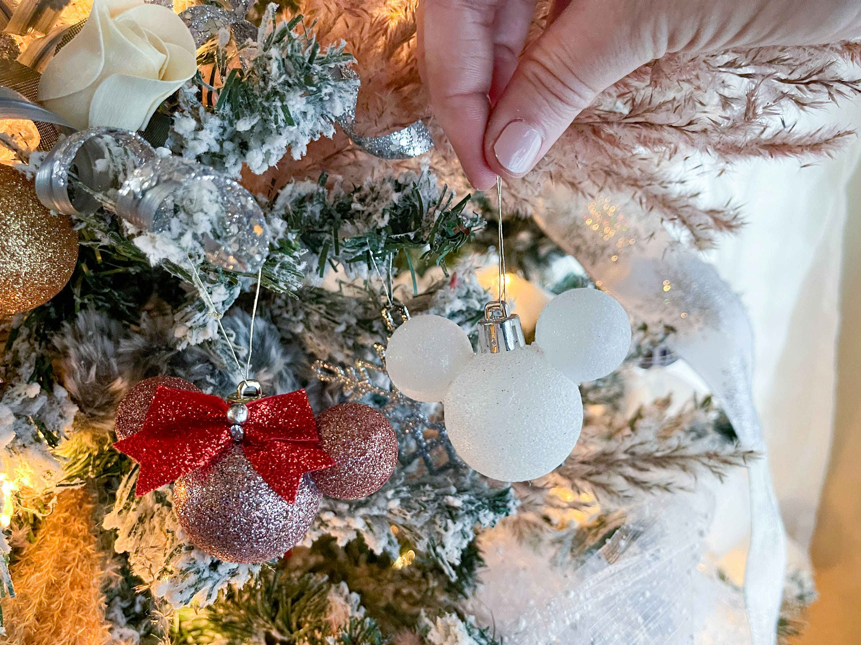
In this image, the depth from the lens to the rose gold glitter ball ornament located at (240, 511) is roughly 179mm.
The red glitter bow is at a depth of 180mm.
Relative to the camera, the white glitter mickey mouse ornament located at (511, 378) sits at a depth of 175mm.
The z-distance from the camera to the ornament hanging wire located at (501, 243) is 193mm.
